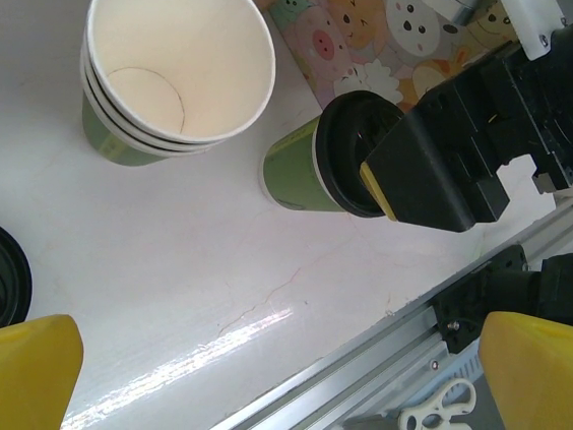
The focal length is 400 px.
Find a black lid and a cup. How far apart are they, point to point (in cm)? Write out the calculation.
Black lid: at (355, 122), depth ≈ 25.9 cm
Cup: at (181, 49), depth ≈ 24.5 cm
Difference across the image ≈ 11.8 cm
Depth difference = 25.9 − 24.5 = 1.4 cm
Straight-line distance = √(difference across the image² + depth difference²) = √(11.8² + 1.4²) = 11.9 cm
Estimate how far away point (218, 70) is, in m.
0.237
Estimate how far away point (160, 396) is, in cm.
28.8
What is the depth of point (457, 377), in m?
0.451
